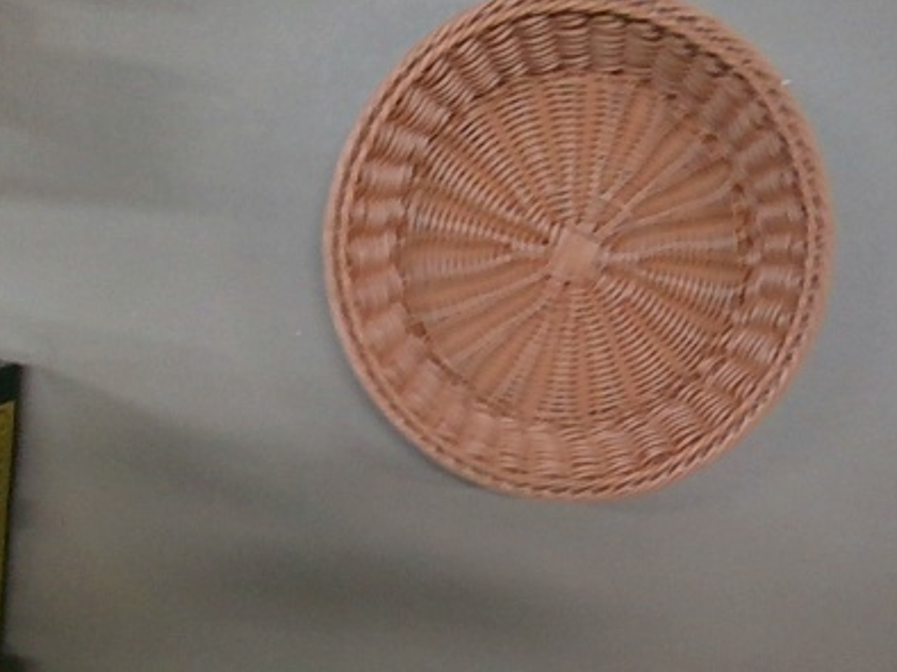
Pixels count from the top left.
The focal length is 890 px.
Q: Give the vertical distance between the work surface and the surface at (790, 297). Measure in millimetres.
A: 44 mm
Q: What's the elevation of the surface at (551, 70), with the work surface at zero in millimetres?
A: 16 mm
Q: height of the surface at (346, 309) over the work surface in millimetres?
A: 53 mm
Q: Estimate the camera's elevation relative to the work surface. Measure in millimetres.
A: 573 mm
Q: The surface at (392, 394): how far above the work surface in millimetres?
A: 51 mm
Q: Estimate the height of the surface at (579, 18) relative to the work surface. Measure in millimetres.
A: 47 mm
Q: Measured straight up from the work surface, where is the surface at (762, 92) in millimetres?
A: 56 mm
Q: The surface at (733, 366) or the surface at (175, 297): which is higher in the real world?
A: the surface at (733, 366)
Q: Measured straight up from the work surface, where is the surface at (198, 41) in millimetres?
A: 0 mm
